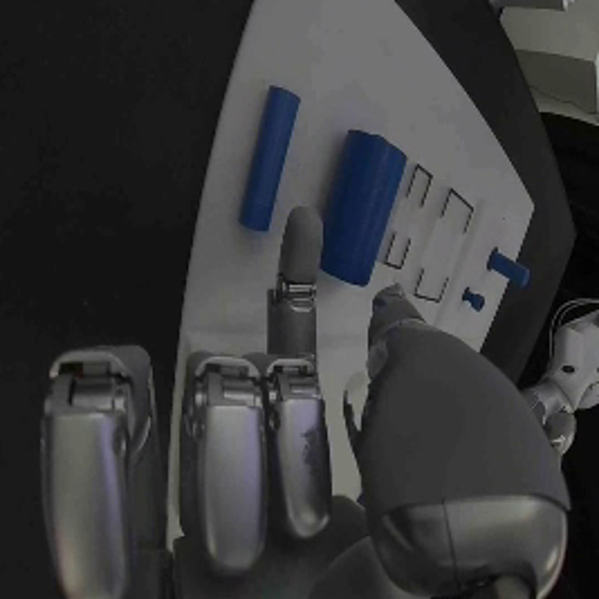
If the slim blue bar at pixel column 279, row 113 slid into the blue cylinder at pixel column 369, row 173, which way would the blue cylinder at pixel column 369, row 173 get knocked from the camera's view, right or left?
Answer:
right
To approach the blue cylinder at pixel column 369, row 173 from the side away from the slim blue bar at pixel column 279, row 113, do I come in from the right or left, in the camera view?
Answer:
right
